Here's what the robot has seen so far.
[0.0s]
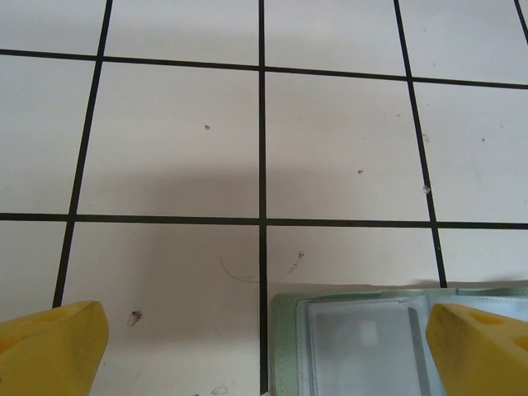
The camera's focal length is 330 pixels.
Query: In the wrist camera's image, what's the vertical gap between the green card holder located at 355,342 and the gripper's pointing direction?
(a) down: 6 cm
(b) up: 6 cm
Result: a
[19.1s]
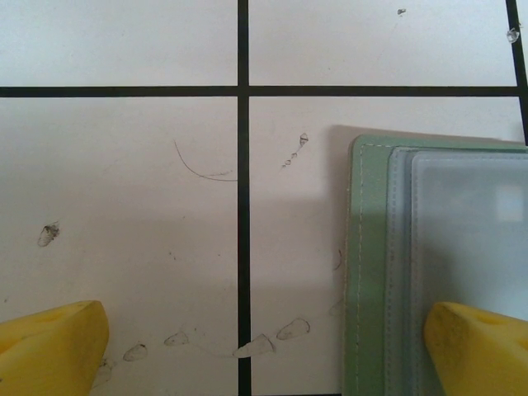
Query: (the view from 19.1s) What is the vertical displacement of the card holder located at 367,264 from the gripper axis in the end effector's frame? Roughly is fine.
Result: Up: 1 cm
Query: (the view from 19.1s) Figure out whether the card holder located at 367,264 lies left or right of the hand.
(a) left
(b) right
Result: b
